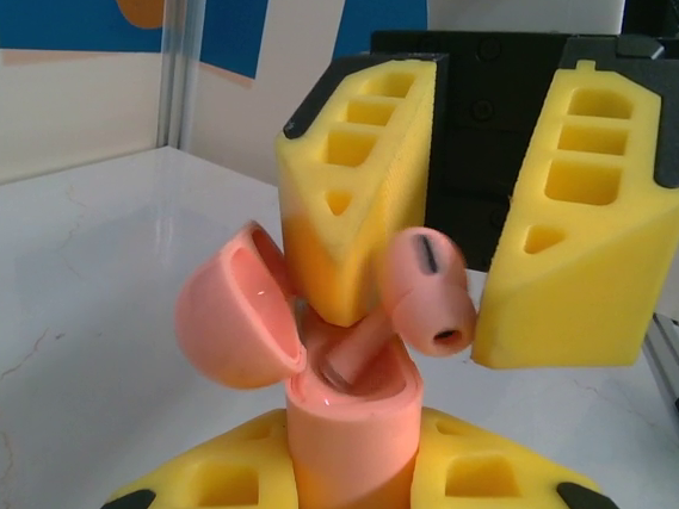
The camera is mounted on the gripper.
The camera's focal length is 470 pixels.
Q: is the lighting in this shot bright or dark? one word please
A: bright
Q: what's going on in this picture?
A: yellow gripper fingers are around a pink earbud that's partly in its open pink case, while more yellow fingers hold the case from below, above a white surface.
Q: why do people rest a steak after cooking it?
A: resting lets the juices settle back into the meat so fewer run out when you cut it.
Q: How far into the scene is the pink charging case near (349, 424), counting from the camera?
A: 62mm
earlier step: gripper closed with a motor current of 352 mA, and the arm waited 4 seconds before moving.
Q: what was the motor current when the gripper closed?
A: the motor current was 352 mA.
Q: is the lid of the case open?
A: yes, the lid is flipped open.
